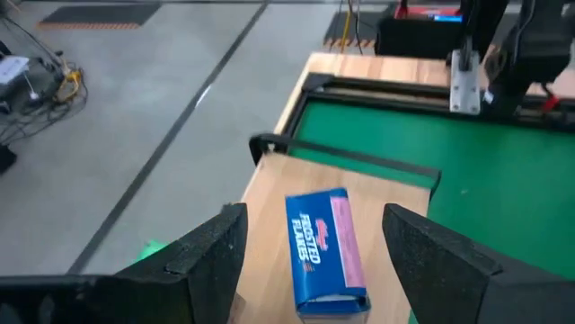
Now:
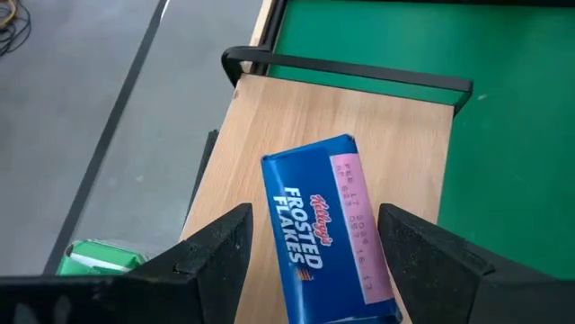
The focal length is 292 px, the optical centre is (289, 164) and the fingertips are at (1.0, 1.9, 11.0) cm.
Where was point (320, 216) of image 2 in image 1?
[321, 232]
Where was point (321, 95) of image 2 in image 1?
[328, 173]
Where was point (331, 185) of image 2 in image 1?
[329, 215]
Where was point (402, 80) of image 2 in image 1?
[391, 166]
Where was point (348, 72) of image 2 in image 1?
[350, 157]
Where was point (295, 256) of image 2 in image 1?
[303, 255]
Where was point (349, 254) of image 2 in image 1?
[338, 256]
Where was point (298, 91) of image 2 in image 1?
[311, 168]
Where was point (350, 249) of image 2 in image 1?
[339, 253]
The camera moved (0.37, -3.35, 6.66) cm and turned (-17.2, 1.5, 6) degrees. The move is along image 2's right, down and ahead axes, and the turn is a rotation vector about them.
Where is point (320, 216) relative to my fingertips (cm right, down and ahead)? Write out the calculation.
Match in image 1: (321, 232)
Lens distortion: small
Without the rotation = (321, 232) rotated by (17.2, -1.5, -6) degrees = (315, 140)
Parallax in y = 140 - 216 = -76 px
Pixels from centre = 140 - 164 = -24 px
Depth = (focal length · move down - pixels from centre · move ahead) / parallax = (292 · (-3.35) - (-24) · 6.66) / (-76) = (-978.2 - (-159.84)) / (-76) = -818.36 / (-76) = 10.8 cm
Right of the camera = (x - centre x) · depth / focal length = (320 - 289) · 10.8 / 292 = 1.1 cm
Down from the camera = (y - centre y) · depth / focal length = (216 - 164) · 10.8 / 292 = 1.9 cm
Offset = (right, down, depth) - fingertips = (1.1, 1.9, 10.8) - (1.0, 1.9, 11.0) = (0.1, 0.0, -0.2) cm
Would closing now pinch that exact spot? yes
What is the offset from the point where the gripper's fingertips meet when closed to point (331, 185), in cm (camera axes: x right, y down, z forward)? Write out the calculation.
Match in image 1: (329, 215)
Lens distortion: small
Without the rotation = (329, 215) rotated by (17.2, -1.5, -6) degrees = (321, 123)
Parallax in y = 123 - 185 = -62 px
Pixels from centre = 123 - 164 = -41 px
Depth = (focal length · move down - pixels from centre · move ahead) / parallax = (292 · (-3.35) - (-41) · 6.66) / (-62) = (-978.2 - (-273.06)) / (-62) = -705.14 / (-62) = 11.4 cm
Right of the camera = (x - centre x) · depth / focal length = (331 - 289) · 11.4 / 292 = 1.6 cm
Down from the camera = (y - centre y) · depth / focal length = (185 - 164) · 11.4 / 292 = 0.8 cm
Offset = (right, down, depth) - fingertips = (1.6, 0.8, 11.4) - (1.0, 1.9, 11.0) = (0.6, -1.1, 0.4) cm
Would closing now pinch that exact spot? maybe
